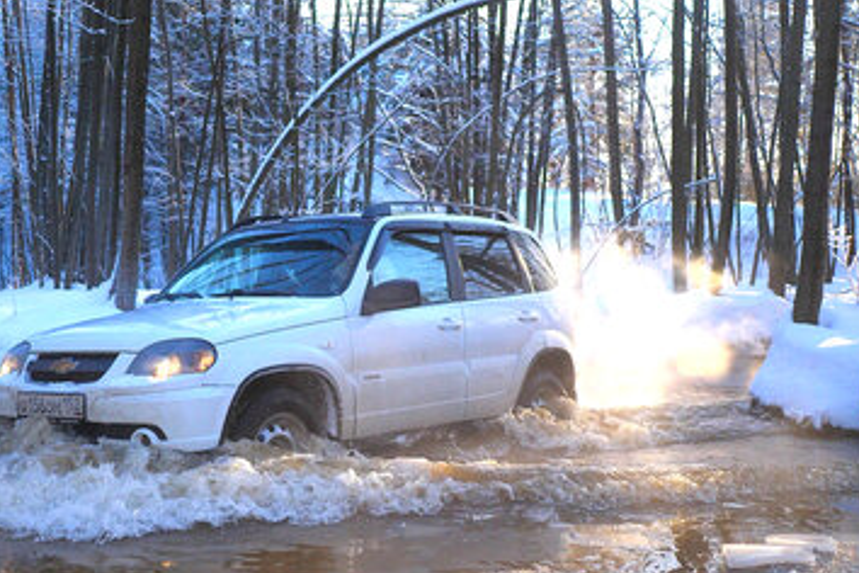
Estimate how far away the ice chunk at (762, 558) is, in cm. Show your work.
Endpoints: (721, 556), (816, 556)
Actual size ≈ 39.1 cm
Size in pixels = 816 − 721 = 95 px
Focal length ≈ 1020 px
Depth = focal length × actual size ÷ size in pixels = 1020 × 39.1 ÷ 95 = 419.8 cm
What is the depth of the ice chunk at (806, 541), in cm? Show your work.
Endpoints: (764, 539), (837, 544)
Actual size ≈ 32.4 cm
Size in pixels = √((837 − 764)² + (544 − 539)²) = 73 px
Depth = focal length × actual size ÷ size in pixels = 1020 × 32.4 ÷ 73 = 452.7 cm
